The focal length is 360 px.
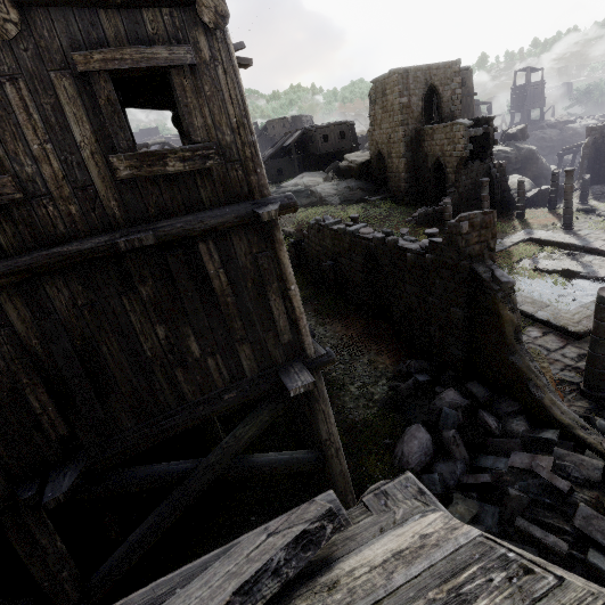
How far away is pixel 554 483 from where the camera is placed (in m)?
7.41

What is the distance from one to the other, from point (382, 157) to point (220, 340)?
32661mm

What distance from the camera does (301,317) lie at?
6238mm

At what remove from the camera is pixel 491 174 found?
88.3 feet

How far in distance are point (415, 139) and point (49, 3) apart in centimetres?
2989

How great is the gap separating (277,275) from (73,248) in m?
2.74

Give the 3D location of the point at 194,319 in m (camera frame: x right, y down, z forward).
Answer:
(-1.59, 0.24, 5.51)

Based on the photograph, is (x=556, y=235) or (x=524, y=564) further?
(x=556, y=235)

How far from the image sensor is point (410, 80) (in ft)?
90.1

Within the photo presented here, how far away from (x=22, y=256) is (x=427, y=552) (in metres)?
5.08

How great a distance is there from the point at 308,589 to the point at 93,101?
17.0 ft

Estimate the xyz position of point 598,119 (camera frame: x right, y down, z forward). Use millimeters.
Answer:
(42522, -26352, 49037)

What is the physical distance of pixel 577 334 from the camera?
13.0 meters

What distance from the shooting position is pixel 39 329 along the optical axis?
15.7ft

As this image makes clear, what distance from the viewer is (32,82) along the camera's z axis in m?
4.10

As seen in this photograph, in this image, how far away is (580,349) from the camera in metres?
12.7

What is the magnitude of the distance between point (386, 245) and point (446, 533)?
39.3ft

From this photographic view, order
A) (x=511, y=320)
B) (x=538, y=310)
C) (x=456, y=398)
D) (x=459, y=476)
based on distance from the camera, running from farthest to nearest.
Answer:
(x=538, y=310)
(x=456, y=398)
(x=511, y=320)
(x=459, y=476)

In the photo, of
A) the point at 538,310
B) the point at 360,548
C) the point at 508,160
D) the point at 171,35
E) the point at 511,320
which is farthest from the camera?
the point at 508,160

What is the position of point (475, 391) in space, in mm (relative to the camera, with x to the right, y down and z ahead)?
(4883, 2471, 10152)

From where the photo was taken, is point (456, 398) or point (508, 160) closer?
point (456, 398)

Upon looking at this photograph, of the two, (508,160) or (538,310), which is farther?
(508,160)

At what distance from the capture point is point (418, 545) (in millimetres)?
1913
